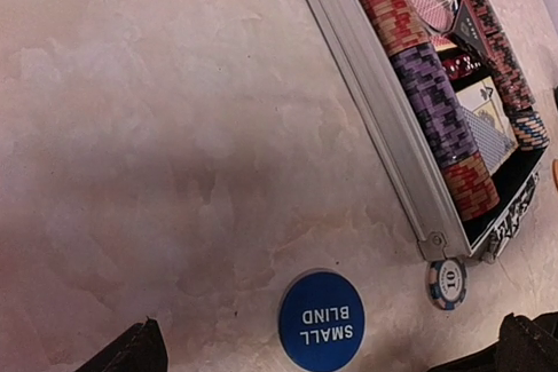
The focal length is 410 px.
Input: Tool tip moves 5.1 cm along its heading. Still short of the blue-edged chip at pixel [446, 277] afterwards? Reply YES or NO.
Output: YES
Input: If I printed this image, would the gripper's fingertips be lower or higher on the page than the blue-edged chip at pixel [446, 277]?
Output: lower
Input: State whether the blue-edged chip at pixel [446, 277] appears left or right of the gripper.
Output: right
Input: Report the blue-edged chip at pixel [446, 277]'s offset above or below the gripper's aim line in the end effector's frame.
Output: 9.3 cm down
